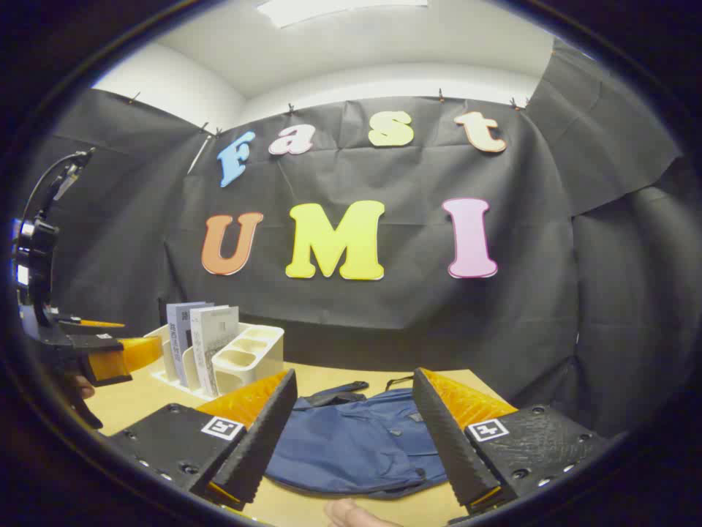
<question>Estimate how far from the lens the schoolbag at 357,446 is.</question>
<answer>Around 266 mm.</answer>
<question>need distance the schoolbag at 357,446 to the point at 451,292</question>
<answer>About 566 mm.</answer>
<question>Determine the distance from the point at 287,457 to the point at 447,270.</question>
<answer>Estimated: 687 mm.</answer>
<question>Checking: how far is the point at 253,123 from the point at 224,365?</question>
<answer>Around 1382 mm.</answer>
<question>Is it the case that the point at 253,123 is closer to the camera than the point at 451,292? Write 1 for yes and 0 for no.</question>
<answer>0</answer>
